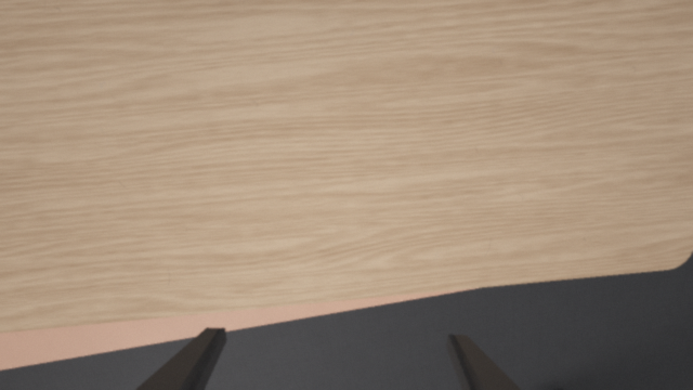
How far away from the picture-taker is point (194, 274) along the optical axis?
22.3 centimetres

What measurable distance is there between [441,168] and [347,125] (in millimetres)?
65

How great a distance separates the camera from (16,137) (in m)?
0.190

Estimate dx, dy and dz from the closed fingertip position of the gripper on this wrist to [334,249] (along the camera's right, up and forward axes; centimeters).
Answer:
(-0.6, 0.5, 12.4)

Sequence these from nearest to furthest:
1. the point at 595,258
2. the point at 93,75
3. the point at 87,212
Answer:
the point at 93,75, the point at 87,212, the point at 595,258

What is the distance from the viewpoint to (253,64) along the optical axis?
0.181 m

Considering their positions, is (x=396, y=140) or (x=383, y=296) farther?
(x=383, y=296)

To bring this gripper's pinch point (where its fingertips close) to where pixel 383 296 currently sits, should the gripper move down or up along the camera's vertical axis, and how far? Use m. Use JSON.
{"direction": "down", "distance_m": 0.031}

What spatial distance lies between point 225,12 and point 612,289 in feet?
4.187

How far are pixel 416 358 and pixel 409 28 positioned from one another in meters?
1.104

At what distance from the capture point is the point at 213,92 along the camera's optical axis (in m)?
0.186

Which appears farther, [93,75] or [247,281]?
[247,281]

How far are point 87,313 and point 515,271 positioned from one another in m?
0.304

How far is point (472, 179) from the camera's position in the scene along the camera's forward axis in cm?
20.8

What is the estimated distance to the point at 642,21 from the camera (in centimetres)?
18.1

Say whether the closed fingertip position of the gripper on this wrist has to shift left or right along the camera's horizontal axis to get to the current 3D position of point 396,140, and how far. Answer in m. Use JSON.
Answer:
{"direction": "right", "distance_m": 0.033}

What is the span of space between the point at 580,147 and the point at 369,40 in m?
0.146

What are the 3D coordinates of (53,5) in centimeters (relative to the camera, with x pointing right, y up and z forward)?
(-15.1, 9.7, 16.9)

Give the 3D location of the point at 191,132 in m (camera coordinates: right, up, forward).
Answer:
(-0.091, 0.037, 0.192)

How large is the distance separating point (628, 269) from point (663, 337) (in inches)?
49.70

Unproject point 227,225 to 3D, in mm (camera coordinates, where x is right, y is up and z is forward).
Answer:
(-77, -20, 212)

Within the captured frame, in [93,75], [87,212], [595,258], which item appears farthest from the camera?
[595,258]

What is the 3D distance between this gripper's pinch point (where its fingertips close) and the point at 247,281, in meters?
0.146

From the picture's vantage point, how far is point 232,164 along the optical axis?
0.654 feet

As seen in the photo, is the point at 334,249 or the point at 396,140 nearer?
the point at 396,140

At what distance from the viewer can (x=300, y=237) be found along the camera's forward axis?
0.712 ft

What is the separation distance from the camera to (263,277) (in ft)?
0.742
